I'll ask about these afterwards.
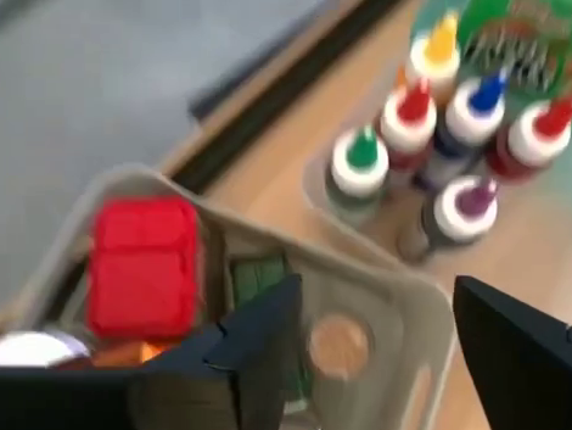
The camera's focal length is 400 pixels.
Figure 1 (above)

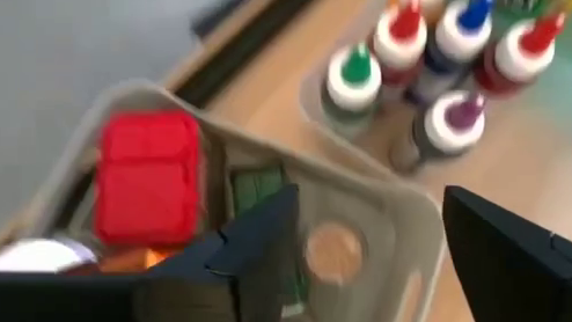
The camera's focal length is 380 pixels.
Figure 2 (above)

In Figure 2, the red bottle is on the right.
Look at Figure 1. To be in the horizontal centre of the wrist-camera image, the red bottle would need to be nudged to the left.
